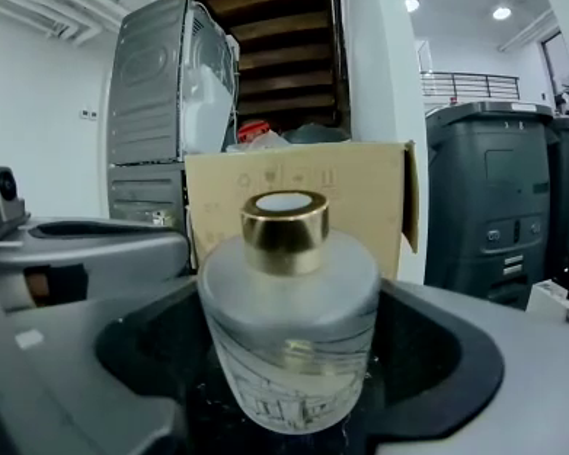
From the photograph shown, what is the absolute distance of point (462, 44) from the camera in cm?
319.5

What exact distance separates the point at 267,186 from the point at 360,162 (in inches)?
7.88

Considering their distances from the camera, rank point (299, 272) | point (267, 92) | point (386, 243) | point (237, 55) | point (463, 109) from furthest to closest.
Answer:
point (267, 92), point (237, 55), point (463, 109), point (386, 243), point (299, 272)

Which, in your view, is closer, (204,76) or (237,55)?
(204,76)

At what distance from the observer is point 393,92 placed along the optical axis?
51.6 cm

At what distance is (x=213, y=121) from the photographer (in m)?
0.910

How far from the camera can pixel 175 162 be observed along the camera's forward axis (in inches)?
31.86

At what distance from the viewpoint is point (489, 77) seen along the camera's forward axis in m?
3.655

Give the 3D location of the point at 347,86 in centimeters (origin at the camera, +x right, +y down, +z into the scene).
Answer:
(69.2, -152.3, 201.4)

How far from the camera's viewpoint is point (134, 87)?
2.501 ft

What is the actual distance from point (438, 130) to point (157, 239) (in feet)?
3.049

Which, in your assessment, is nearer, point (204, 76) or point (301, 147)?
point (301, 147)

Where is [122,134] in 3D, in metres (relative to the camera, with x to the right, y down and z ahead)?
(-0.765, -0.393, 0.835)

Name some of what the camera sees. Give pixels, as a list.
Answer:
- bottle [288,308]

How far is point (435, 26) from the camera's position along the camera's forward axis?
3.055m

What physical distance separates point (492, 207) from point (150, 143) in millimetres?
1361

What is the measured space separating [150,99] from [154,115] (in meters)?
0.083

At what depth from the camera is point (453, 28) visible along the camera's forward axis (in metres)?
2.951
